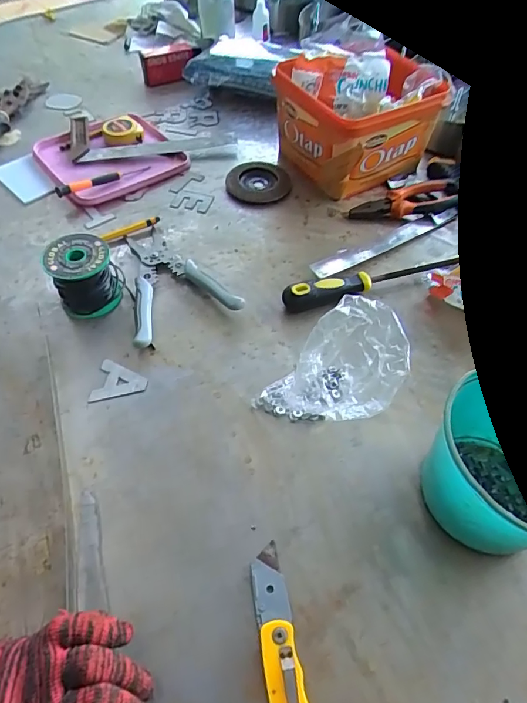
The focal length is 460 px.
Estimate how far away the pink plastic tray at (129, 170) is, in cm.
71.2
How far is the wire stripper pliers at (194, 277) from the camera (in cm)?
56.2
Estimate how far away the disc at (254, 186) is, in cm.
69.3
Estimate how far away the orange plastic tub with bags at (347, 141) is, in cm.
68.5
